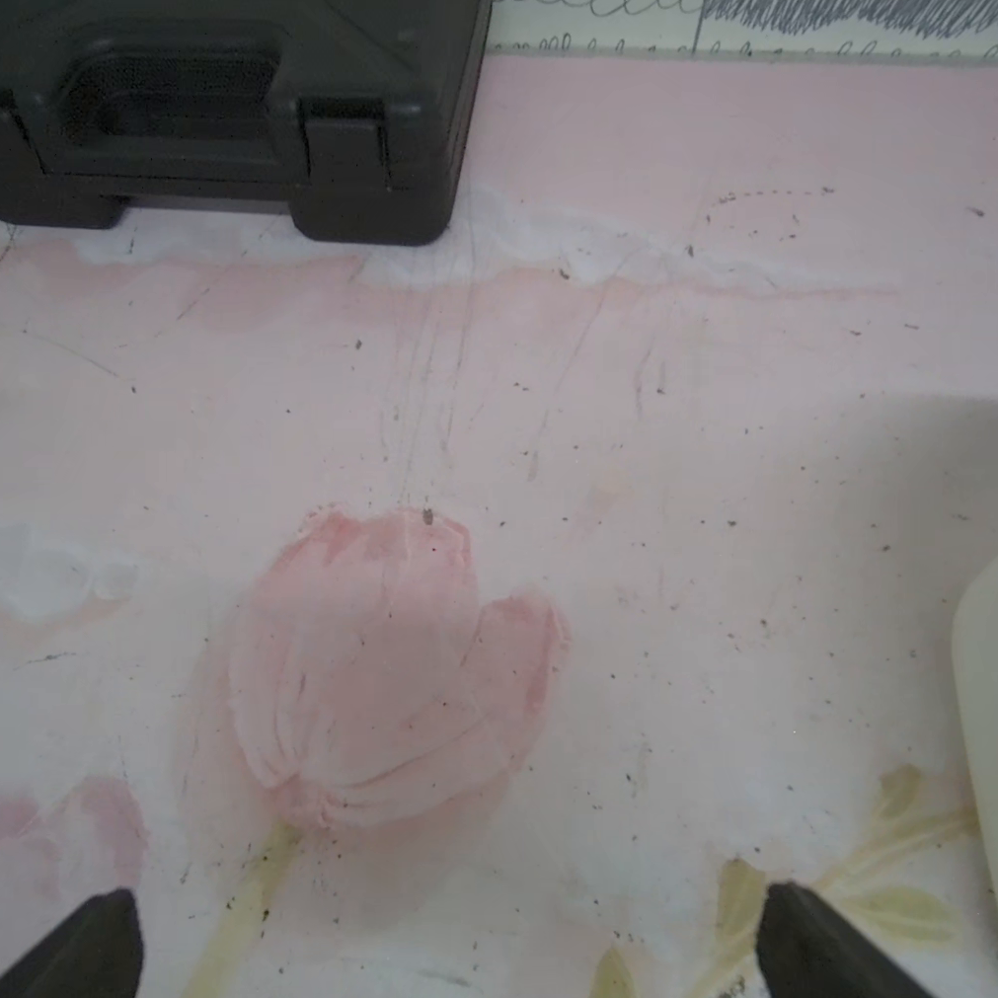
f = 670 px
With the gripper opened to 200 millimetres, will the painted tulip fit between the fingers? Yes
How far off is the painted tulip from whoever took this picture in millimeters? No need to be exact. Somewhere near 220 millimetres.
